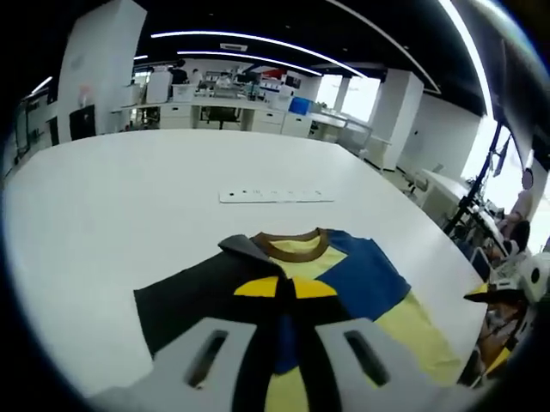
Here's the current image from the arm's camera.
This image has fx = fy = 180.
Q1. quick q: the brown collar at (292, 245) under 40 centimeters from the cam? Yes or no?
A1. yes

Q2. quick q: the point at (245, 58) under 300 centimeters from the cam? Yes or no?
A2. no

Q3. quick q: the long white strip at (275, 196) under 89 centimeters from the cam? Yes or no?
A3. yes

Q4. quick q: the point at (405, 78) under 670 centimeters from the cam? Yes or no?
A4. yes

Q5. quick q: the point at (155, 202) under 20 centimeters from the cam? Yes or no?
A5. no

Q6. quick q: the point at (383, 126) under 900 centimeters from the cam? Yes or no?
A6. yes

